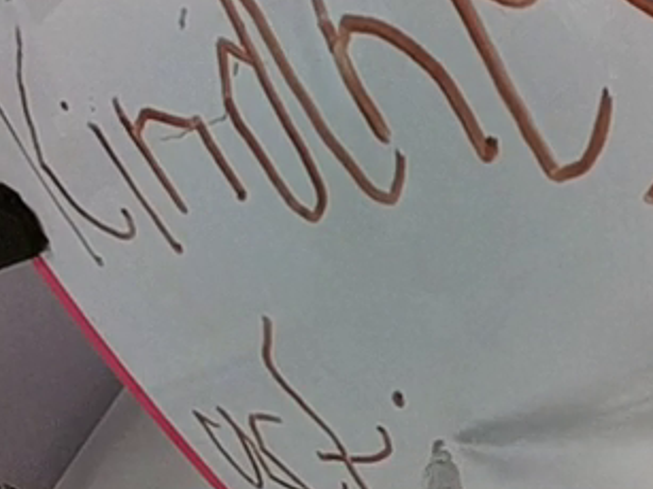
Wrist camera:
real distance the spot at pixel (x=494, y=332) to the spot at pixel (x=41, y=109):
4.9 inches
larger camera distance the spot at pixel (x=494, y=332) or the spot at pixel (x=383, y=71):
the spot at pixel (x=494, y=332)
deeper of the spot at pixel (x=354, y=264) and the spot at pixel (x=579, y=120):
the spot at pixel (x=354, y=264)
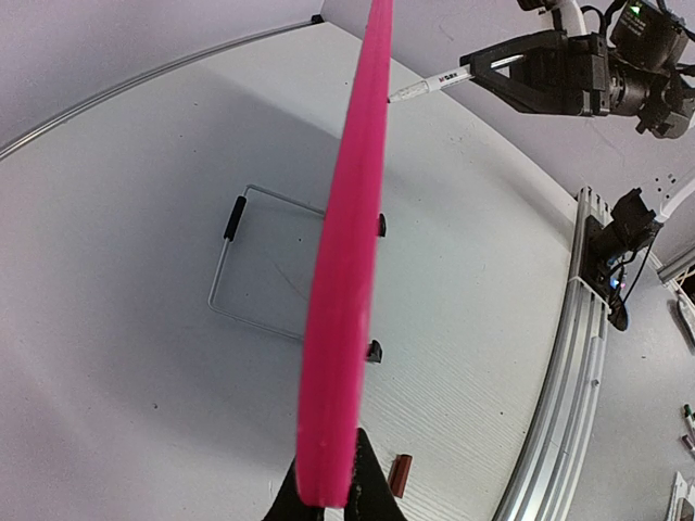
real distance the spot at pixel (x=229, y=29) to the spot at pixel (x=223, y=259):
19.7 inches
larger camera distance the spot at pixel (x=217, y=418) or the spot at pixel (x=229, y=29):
the spot at pixel (x=229, y=29)
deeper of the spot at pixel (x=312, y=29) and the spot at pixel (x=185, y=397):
the spot at pixel (x=312, y=29)
